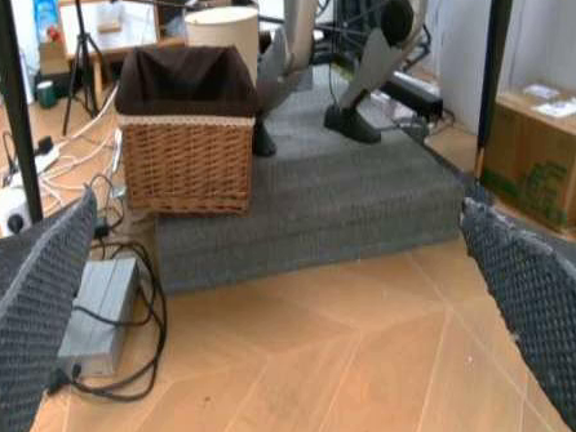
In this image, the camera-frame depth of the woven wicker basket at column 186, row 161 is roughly 959 millimeters.
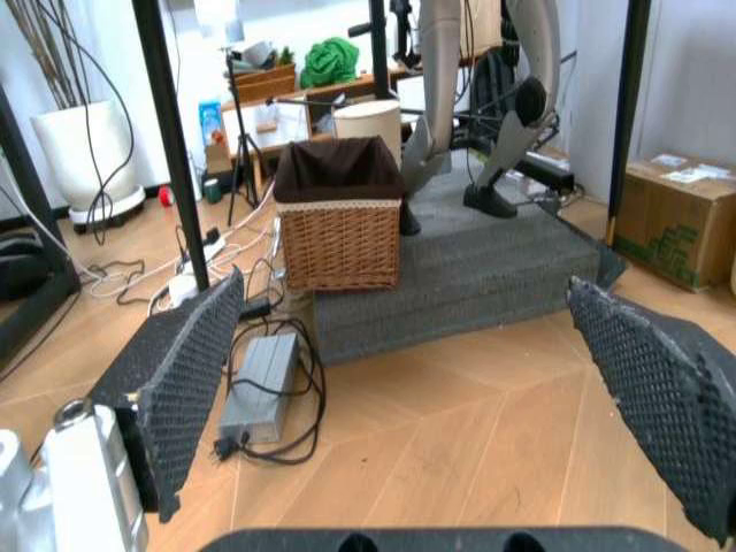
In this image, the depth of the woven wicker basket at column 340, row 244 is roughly 937 millimeters.
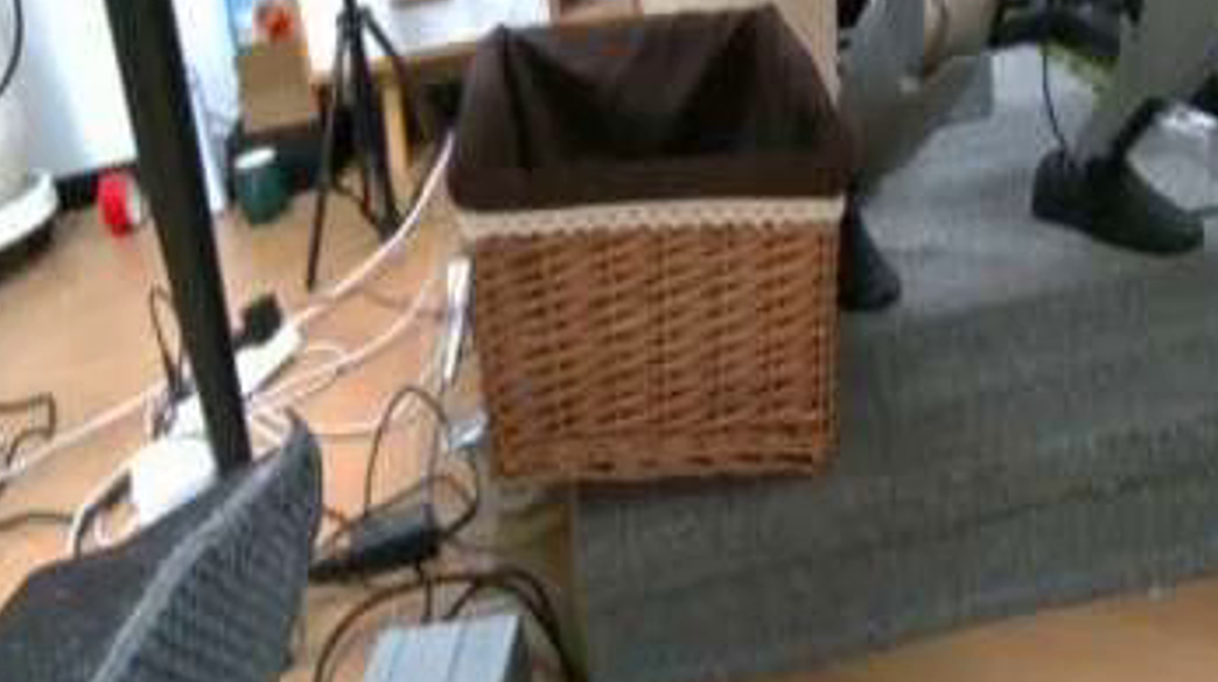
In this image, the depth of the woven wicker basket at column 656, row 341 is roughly 921 millimeters.
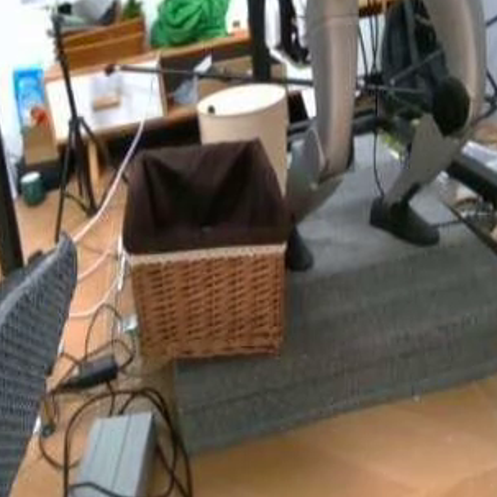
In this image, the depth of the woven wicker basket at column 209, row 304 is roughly 1042 millimeters.
